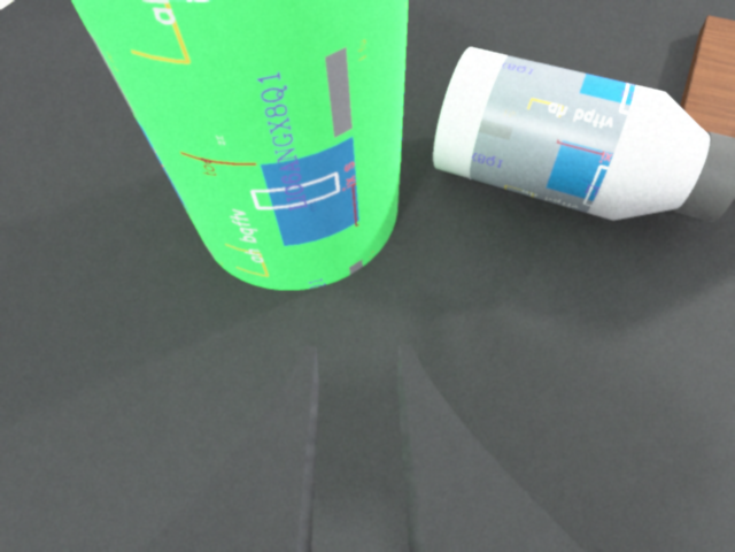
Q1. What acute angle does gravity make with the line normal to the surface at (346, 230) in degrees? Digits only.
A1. 88

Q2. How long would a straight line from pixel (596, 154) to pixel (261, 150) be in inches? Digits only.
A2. 4.6

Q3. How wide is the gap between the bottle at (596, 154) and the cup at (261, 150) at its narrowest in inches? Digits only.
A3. 0.5

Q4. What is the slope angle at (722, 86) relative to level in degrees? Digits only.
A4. 0

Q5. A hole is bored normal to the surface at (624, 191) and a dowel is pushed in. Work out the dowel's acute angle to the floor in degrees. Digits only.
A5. 13

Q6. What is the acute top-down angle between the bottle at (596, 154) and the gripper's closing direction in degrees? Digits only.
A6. 25

